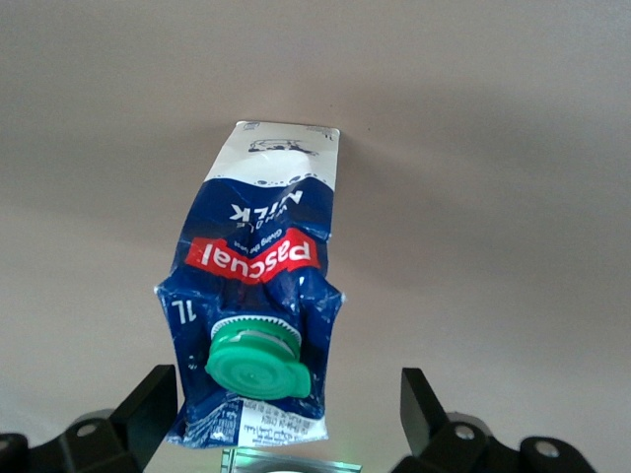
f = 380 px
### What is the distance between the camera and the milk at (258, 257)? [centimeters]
~14.6 cm.

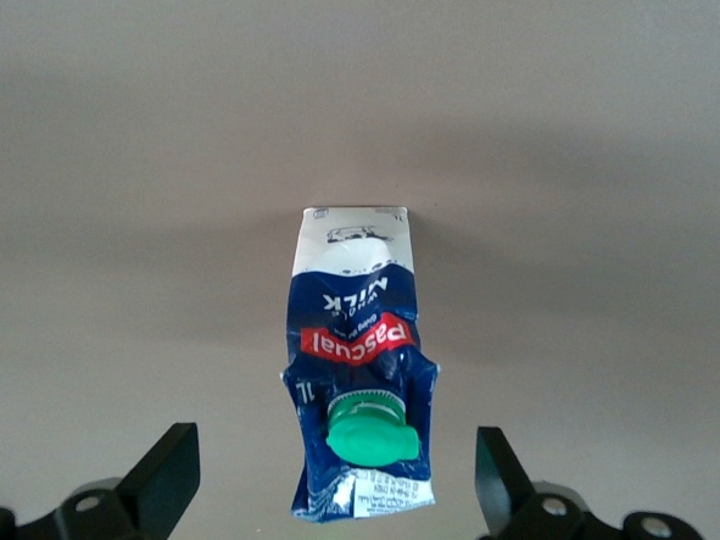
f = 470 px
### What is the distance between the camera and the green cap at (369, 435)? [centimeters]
~17.7 cm.

